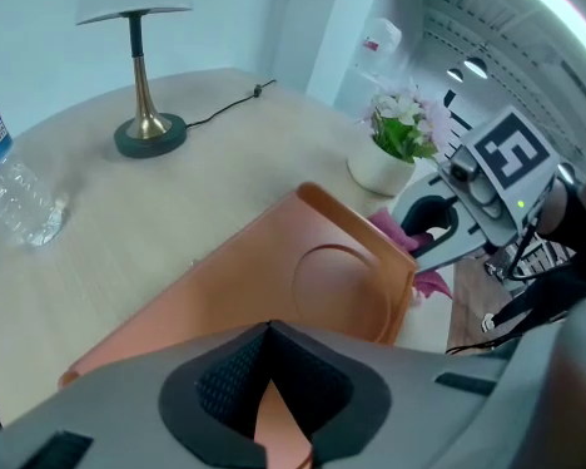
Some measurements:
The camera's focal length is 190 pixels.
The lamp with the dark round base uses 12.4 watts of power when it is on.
Depth reading at the spot at (189, 203)? -> 218 mm
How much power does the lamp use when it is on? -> The lamp uses 12.4 watts when it is on.
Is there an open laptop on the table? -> No, there is no laptop on the table.
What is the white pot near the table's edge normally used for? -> Holding plants or flowers
What depth does the camera see the spot at (405, 166) at? -> 311 mm
depth from camera for the spot at (377, 179) -> 336 mm
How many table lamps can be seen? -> One
Guess how far the cloth at (400, 235) is from the lens. -> 185 mm
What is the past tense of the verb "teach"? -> The past tense of "teach" is "taught".
